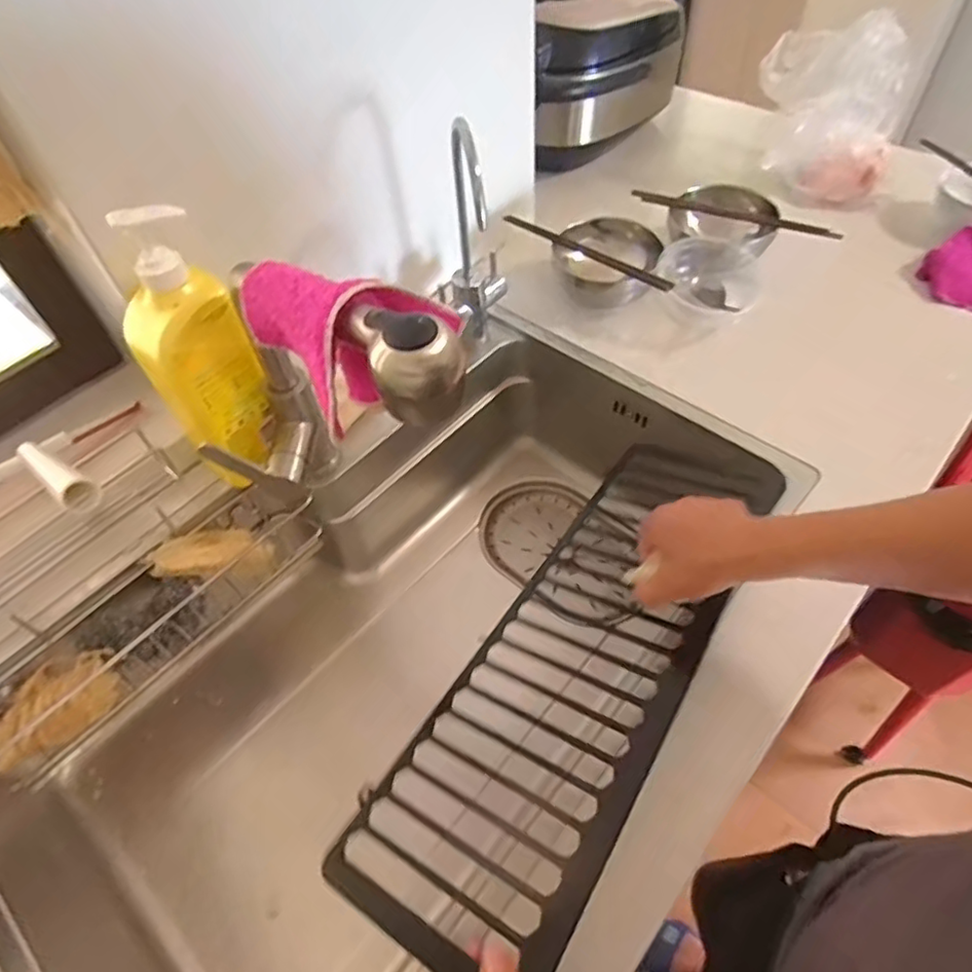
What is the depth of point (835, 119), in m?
0.791
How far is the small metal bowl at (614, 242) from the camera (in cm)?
79.1
